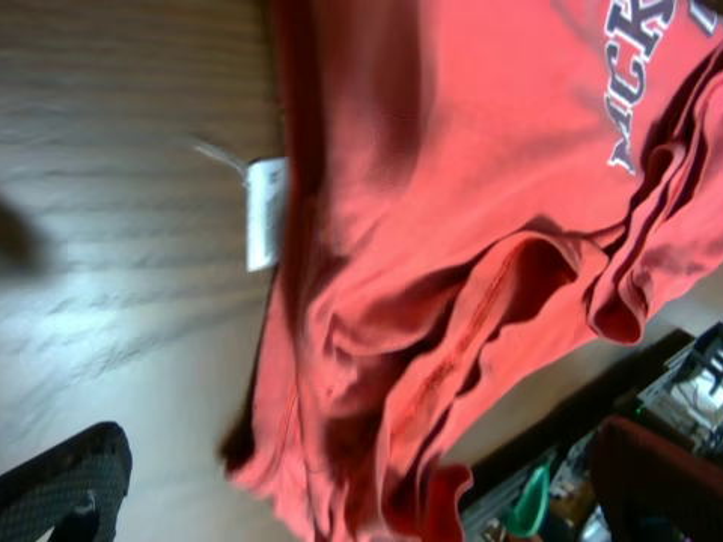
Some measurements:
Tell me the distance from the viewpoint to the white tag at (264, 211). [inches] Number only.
5
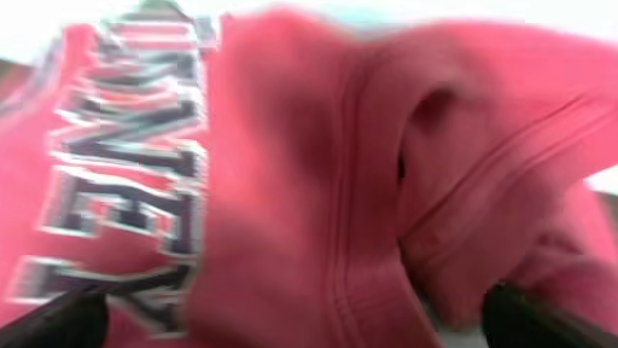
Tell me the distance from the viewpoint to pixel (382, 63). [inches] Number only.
5
